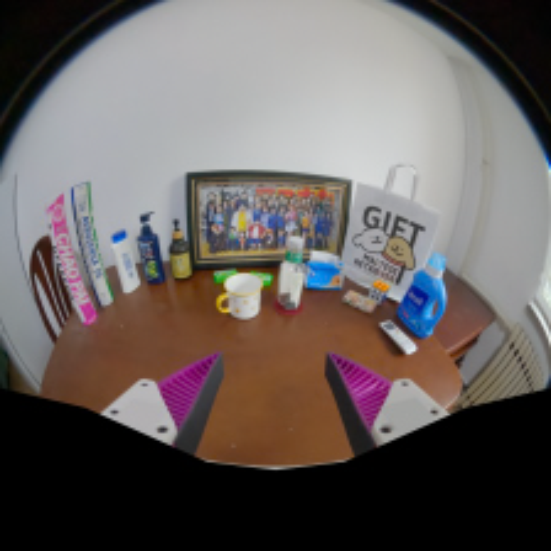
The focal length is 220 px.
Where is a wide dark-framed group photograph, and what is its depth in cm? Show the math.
Position in the image: (269, 215)
Opposite edges: (268, 174), (272, 263)
Apparent span = √((272 - 268)² + (263 - 174)²) = 89 px
True span ≈ 31.9 cm
Depth = focal length × true span / apparent span = 220 × 31.9 / 89 = 78.9 cm
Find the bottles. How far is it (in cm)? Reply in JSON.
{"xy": [151, 252], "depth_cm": 57.9}
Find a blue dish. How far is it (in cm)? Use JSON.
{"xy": [323, 271], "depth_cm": 68.0}
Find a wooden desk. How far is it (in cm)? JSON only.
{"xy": [271, 370], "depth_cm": 42.4}
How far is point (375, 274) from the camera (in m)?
0.683
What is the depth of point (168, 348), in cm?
43.7
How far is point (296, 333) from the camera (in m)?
0.523
